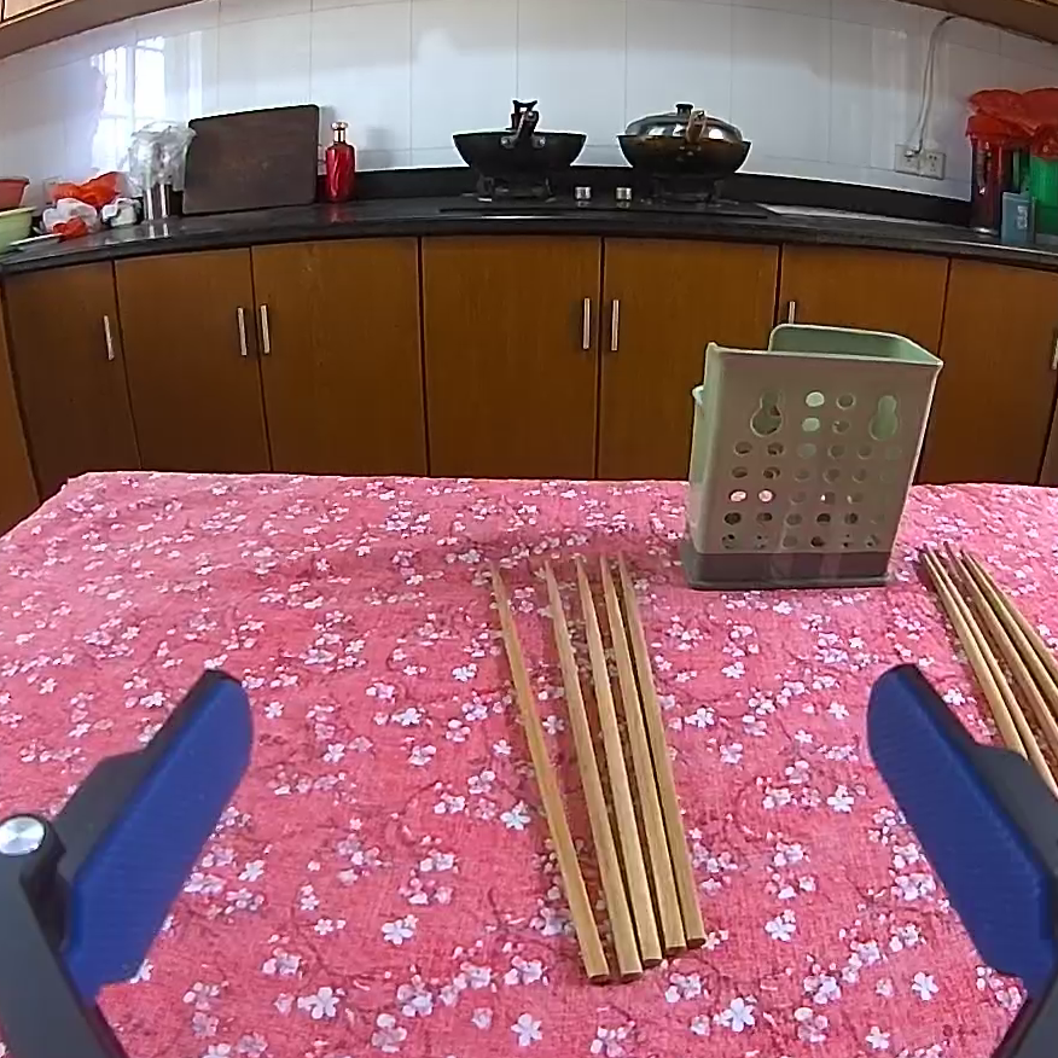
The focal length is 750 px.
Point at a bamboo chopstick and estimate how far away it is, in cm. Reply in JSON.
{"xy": [639, 640], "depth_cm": 36.7}
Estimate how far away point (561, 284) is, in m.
1.512
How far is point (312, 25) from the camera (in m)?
1.772
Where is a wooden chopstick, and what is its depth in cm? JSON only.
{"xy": [518, 667], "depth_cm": 34.8}
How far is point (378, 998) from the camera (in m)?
0.185
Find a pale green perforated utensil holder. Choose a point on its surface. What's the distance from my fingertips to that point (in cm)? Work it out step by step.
Where the fingertips would meet: pixel (562, 666), depth ≈ 13.1 cm
Pale green perforated utensil holder: pixel (807, 439), depth ≈ 38.5 cm
Ahead = object depth - fingertip depth = 38.5 - 13.1 = 25.4 cm
Right of the fingertips ≈ 13.1 cm
Down from the fingertips ≈ -5.3 cm
Total distance = sqrt(ahead^2 + right^2 + down^2) = sqrt(25.4^2 + 13.1^2 + (-5.3)^2) = 29.1 cm
